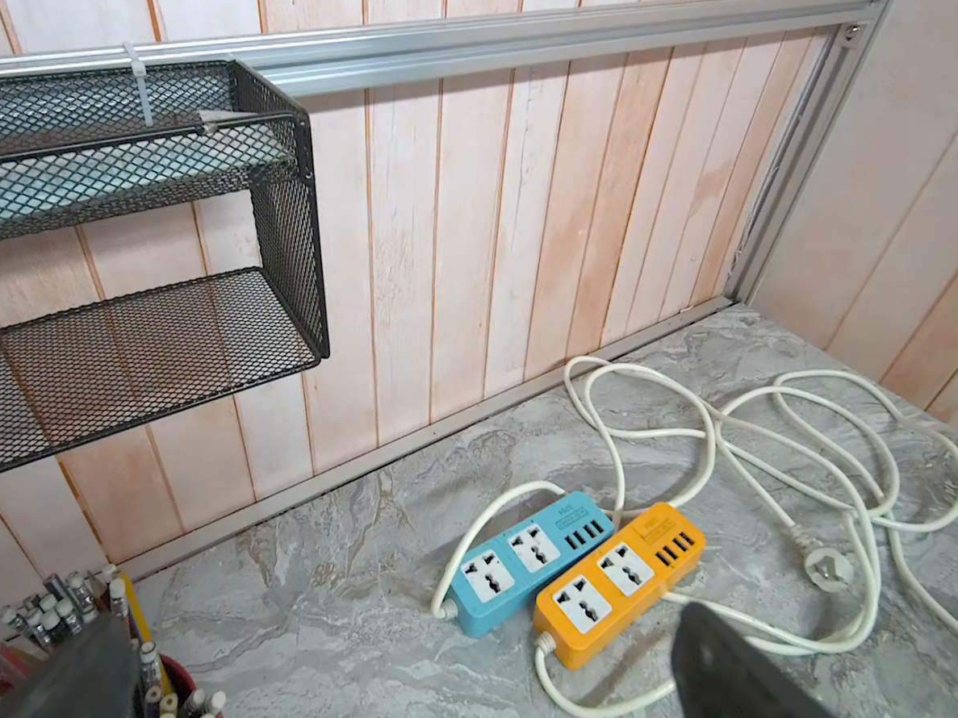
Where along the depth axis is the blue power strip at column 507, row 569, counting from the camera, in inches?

17.8 inches.

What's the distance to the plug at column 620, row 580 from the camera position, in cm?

44.0 centimeters.

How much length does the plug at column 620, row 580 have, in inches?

6.4 inches.

